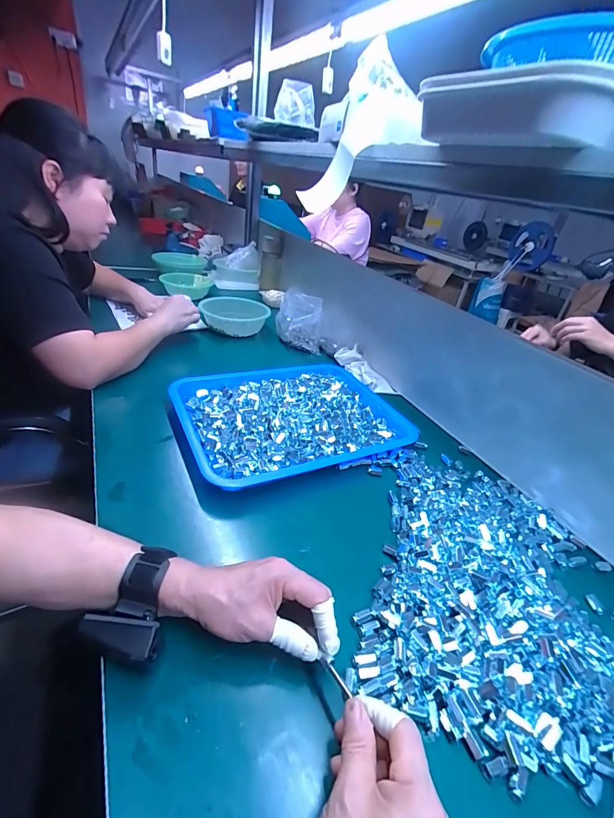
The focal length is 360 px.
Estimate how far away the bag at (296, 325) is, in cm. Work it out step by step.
Edges: (299, 291), (300, 350)
Physical size ≈ 15.6 cm
Size in the image = √((300 - 299)² + (350 - 291)²) = 59 px
Distance from the camera = focal length · physical size / size in the image = 360 · 15.6 / 59 = 95.2 cm
